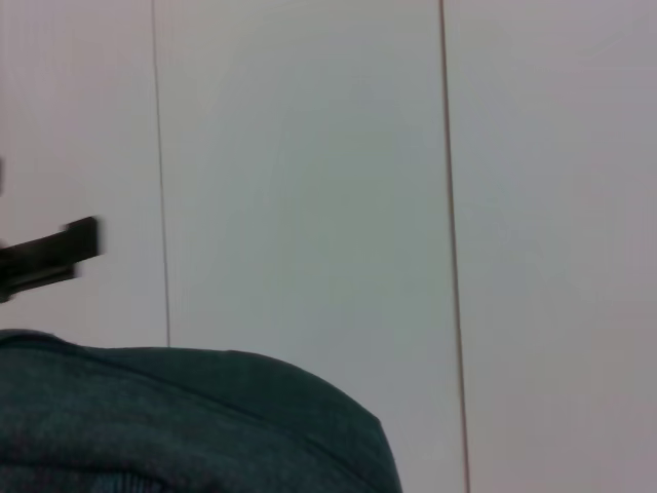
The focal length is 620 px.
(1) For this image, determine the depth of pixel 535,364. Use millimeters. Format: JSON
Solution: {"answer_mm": 433}
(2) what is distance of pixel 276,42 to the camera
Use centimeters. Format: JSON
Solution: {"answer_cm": 57.2}
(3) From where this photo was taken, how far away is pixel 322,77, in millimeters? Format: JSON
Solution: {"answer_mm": 540}
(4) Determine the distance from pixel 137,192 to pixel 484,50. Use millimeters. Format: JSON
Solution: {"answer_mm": 420}
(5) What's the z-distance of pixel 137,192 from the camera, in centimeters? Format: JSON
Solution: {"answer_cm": 70.2}
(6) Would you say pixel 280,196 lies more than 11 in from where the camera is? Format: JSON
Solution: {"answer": true}
